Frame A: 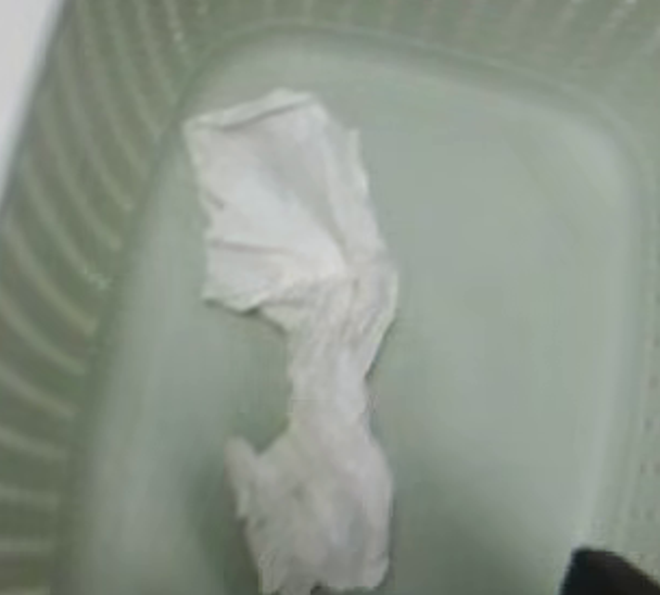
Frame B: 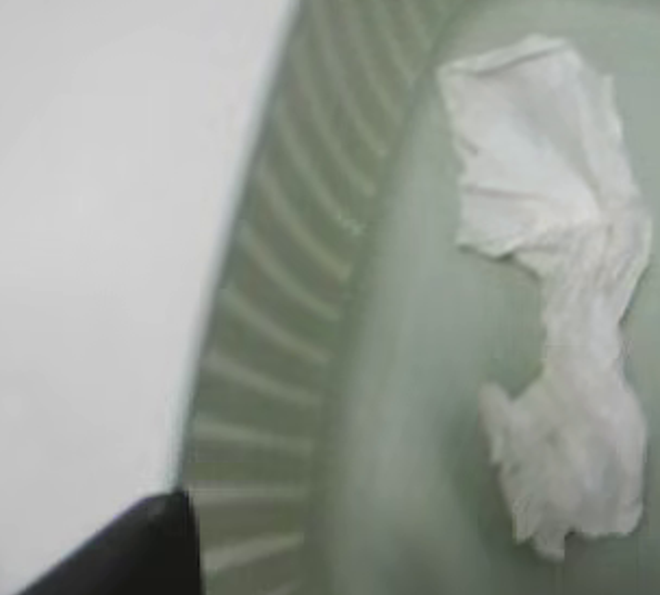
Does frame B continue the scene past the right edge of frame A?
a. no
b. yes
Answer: a
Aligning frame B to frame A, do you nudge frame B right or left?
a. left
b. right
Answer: a
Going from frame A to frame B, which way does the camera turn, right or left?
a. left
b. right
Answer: a
